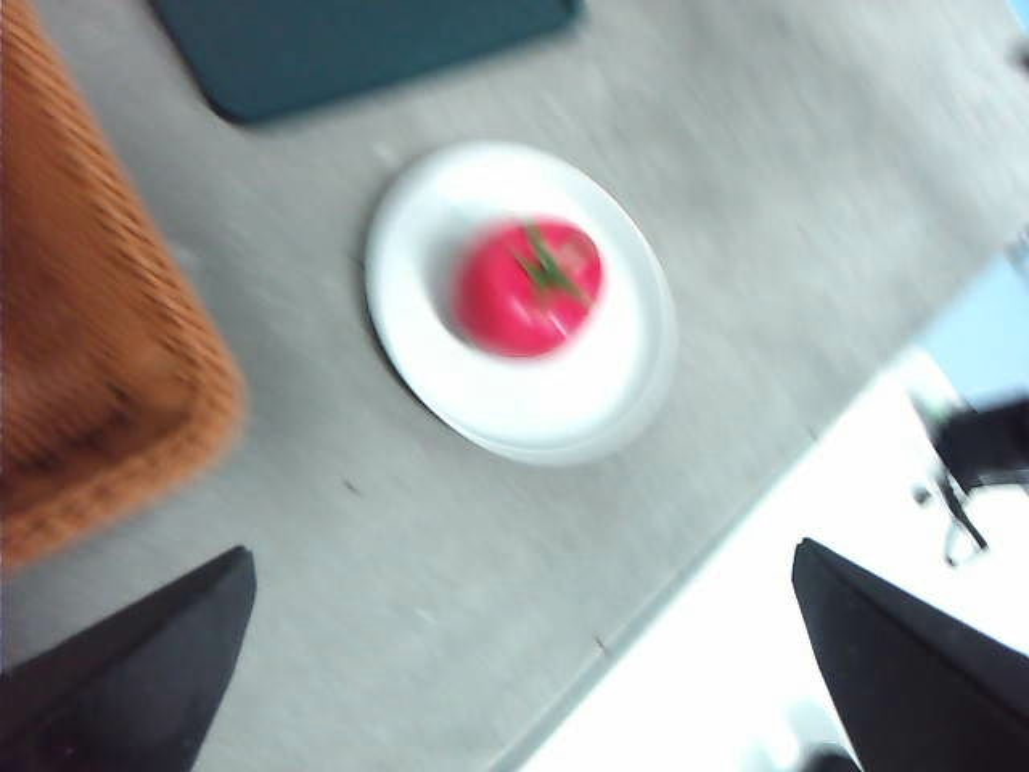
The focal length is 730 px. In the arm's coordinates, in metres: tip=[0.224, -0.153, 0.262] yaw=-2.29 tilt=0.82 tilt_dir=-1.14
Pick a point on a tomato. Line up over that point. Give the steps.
Tomato: pixel (529, 290)
Going straight down, the gripper lands at: (318, 636)
Error right in the image ~ 0.077 m
Error up in the image ~ 0.158 m
Image right, in the arm's axes = (cos(yaw), sin(yaw)) = (cos(-2.29), sin(-2.29)) = (-0.659, -0.752)
Image up, in the arm's axes = (-sin(yaw), cos(yaw)) = (0.752, -0.659)
Move = error right * image right + error up * image up = 0.077 * (-0.659, -0.752) + 0.158 * (0.752, -0.659) = (0.068, -0.162) m
Target = tip + move = (0.224, -0.153) + (0.068, -0.162) = (0.292, -0.315) m
Distance to move = sqrt(0.068**2 + (-0.162)**2) = 0.176 m
Lined up before the move (within 0.02 m)? 0.176 >= 0.02, so no
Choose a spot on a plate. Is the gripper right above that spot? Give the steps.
Plate: pixel (619, 404)
Going straight down, the gripper lands at: (318, 636)
Error right in the image ~ 0.159 m
Error up in the image ~ 0.129 m
Image right, in the arm's axes = (cos(yaw), sin(yaw)) = (cos(-2.29), sin(-2.29)) = (-0.659, -0.752)
Image up, in the arm's axes = (-sin(yaw), cos(yaw)) = (0.752, -0.659)
Move = error right * image right + error up * image up = 0.159 * (-0.659, -0.752) + 0.129 * (0.752, -0.659) = (-0.008, -0.205) m
Target = tip + move = (0.224, -0.153) + (-0.008, -0.205) = (0.216, -0.358) m
Distance to move = sqrt((-0.008)**2 + (-0.205)**2) = 0.205 m
Lined up (within 0.02 m)? 0.205 >= 0.02, so no
